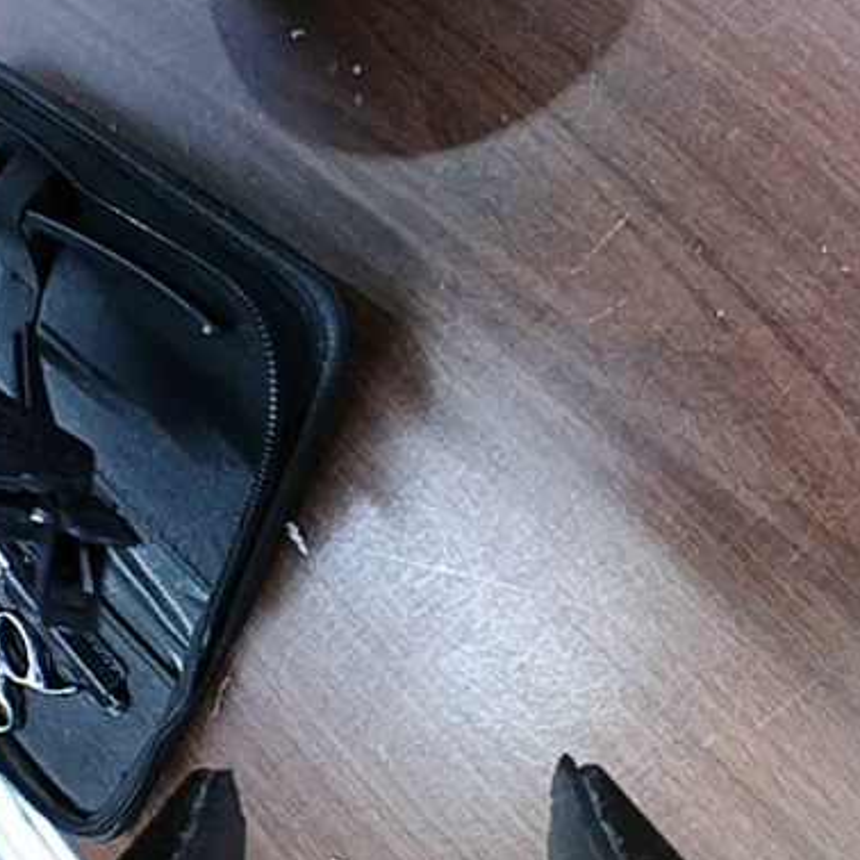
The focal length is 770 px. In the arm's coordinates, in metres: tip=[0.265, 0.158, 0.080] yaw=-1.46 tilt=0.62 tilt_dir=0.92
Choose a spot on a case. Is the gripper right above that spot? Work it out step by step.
Case: pixel (151, 324)
Spot straight below the gripper: (549, 648)
Error right in the image ≈ -0.096 m
Error up in the image ≈ 0.074 m
Image right, in the arm's axes = (cos(yaw), sin(yaw)) = (cos(-1.46), sin(-1.46)) = (0.111, -0.994)
Image up, in the arm's axes = (-sin(yaw), cos(yaw)) = (0.994, 0.111)
Move = error right × image right + error up × image up = -0.096 × (0.111, -0.994) + 0.074 × (0.994, 0.111) = (0.063, 0.104) m
Target = tip + move = (0.265, 0.158) + (0.063, 0.104) = (0.328, 0.262) m
Distance to move = √(0.063² + 0.104²) = 0.122 m
Lined up (within 0.02 m)? 0.122 ≥ 0.02, so no
